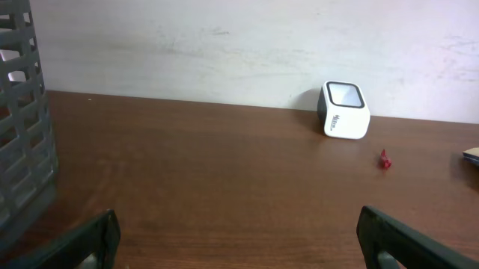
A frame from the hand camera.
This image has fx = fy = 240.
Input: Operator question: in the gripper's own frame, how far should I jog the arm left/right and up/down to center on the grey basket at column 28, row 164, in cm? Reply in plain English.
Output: Shift 22.4 cm to the left and 6.7 cm down.
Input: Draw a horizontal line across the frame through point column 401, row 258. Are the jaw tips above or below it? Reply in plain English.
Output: The jaw tips appear above point column 401, row 258 in the frame.
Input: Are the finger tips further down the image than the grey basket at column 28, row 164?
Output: Yes.
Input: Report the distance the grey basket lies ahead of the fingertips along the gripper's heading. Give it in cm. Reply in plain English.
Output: Roughly 14.4 cm ahead of the tips.
